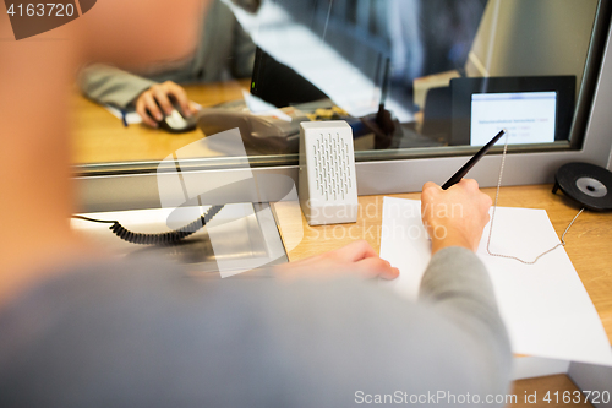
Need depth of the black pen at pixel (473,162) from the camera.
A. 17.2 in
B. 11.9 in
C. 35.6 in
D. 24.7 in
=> D.
